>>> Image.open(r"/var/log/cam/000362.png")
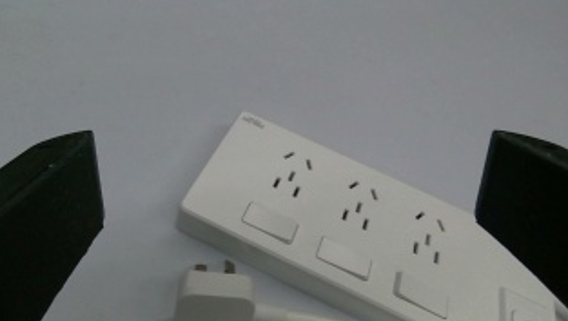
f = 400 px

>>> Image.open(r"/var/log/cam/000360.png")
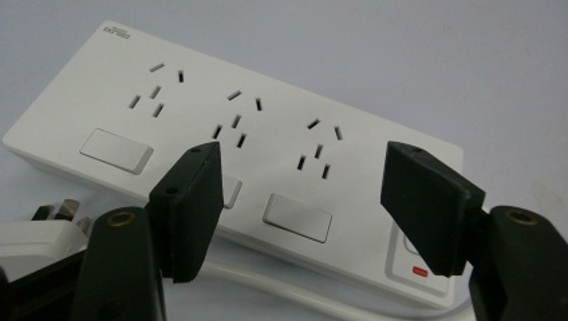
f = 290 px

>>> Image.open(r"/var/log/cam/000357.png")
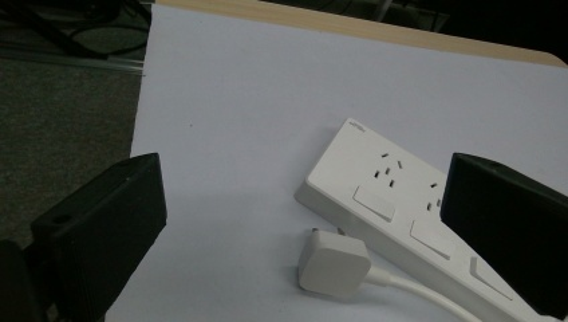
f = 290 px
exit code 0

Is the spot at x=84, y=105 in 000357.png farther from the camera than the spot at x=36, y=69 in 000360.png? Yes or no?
Yes
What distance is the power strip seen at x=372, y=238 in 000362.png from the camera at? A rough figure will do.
23 cm
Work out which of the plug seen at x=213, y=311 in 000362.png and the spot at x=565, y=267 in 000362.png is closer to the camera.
The spot at x=565, y=267 in 000362.png
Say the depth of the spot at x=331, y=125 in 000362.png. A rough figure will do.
31 cm
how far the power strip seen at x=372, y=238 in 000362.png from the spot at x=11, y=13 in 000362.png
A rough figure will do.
32 cm
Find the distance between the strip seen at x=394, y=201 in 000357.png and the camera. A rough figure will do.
21 cm
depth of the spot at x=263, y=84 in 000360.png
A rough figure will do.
16 cm
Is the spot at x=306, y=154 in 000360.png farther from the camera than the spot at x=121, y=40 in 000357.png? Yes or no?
No
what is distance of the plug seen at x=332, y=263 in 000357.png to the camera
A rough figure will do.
17 cm
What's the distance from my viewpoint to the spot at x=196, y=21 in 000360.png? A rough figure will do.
20 cm
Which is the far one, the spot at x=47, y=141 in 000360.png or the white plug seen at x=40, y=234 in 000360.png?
The spot at x=47, y=141 in 000360.png
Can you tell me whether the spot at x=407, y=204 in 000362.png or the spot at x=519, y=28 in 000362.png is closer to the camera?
The spot at x=407, y=204 in 000362.png
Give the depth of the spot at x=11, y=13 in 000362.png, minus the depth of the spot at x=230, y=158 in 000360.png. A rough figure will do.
16 cm
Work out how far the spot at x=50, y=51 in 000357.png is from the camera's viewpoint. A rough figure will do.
108 cm
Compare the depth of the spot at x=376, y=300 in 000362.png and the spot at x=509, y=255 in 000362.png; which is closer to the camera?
The spot at x=376, y=300 in 000362.png
